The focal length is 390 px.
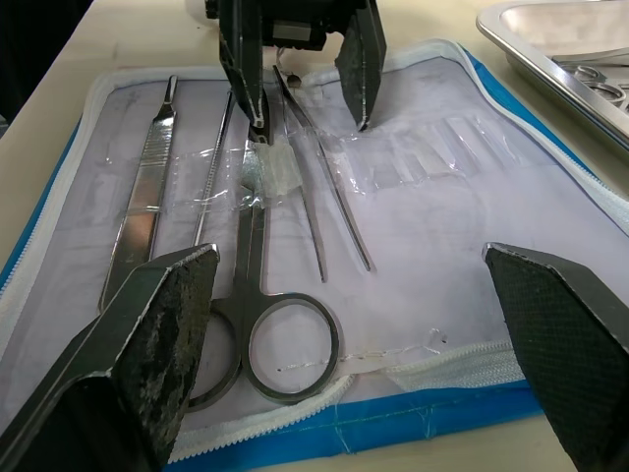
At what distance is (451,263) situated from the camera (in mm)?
105

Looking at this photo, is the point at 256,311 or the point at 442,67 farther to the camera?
the point at 442,67

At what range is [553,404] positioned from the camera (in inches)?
2.78

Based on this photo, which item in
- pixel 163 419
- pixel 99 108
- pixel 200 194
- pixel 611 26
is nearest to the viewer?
pixel 163 419

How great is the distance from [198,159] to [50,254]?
0.052 m

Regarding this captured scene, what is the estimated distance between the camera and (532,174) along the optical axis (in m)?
0.124

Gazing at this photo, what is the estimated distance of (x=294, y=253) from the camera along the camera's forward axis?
0.360 ft

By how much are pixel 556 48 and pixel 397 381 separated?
196 millimetres

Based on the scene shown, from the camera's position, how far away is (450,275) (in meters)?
0.102

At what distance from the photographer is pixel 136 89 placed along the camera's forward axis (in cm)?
15.6

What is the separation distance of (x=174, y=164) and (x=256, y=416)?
0.286 feet

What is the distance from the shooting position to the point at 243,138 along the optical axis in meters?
0.138

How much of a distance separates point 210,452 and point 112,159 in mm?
98

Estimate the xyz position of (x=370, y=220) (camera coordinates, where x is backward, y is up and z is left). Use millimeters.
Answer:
(-115, 4, -16)

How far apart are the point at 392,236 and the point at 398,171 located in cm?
2.8

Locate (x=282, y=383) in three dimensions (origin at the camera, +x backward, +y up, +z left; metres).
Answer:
(-0.087, -0.034, 0.007)

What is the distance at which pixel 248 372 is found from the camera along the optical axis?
0.087 metres

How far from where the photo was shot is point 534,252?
0.086m

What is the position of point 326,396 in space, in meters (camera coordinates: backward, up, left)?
(-0.084, -0.036, -0.003)

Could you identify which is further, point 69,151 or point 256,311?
point 69,151

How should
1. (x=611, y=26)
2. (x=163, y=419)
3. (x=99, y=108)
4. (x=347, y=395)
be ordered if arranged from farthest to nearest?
1. (x=611, y=26)
2. (x=99, y=108)
3. (x=347, y=395)
4. (x=163, y=419)

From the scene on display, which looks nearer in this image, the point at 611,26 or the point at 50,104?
the point at 50,104
